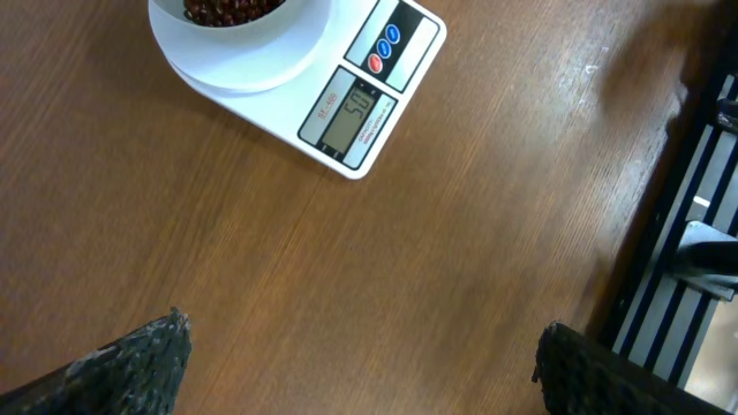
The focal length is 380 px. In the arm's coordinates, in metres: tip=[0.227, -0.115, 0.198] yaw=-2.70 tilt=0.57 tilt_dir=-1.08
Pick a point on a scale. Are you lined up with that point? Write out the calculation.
Scale: at (288, 113)
Spot straight below the gripper: (376, 279)
Error right in the image ≈ -0.069 m
Error up in the image ≈ 0.128 m
Image right, in the arm's axes = (cos(yaw), sin(yaw)) = (cos(-2.70), sin(-2.70)) = (-0.904, -0.427)
Image up, in the arm's axes = (-sin(yaw), cos(yaw)) = (0.427, -0.904)
Move = error right × image right + error up × image up = -0.069 × (-0.904, -0.427) + 0.128 × (0.427, -0.904) = (0.117, -0.086) m
New position = tip + move = (0.227, -0.115) + (0.117, -0.086) = (0.344, -0.201) m
Distance to move = √(0.117² + (-0.086)²) = 0.145 m
Lined up (within 0.02 m)? 0.145 ≥ 0.02, so no
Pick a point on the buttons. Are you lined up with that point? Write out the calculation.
Buttons: at (384, 46)
Spot straight below the gripper: (376, 279)
Error right in the image ≈ 0.005 m
Error up in the image ≈ 0.187 m
Image right, in the arm's axes = (cos(yaw), sin(yaw)) = (cos(-2.70), sin(-2.70)) = (-0.904, -0.427)
Image up, in the arm's axes = (-sin(yaw), cos(yaw)) = (0.427, -0.904)
Move = error right × image right + error up × image up = 0.005 × (-0.904, -0.427) + 0.187 × (0.427, -0.904) = (0.075, -0.171) m
New position = tip + move = (0.227, -0.115) + (0.075, -0.171) = (0.302, -0.286) m
Distance to move = √(0.075² + (-0.171)²) = 0.187 m
Lined up (within 0.02 m)? 0.187 ≥ 0.02, so no
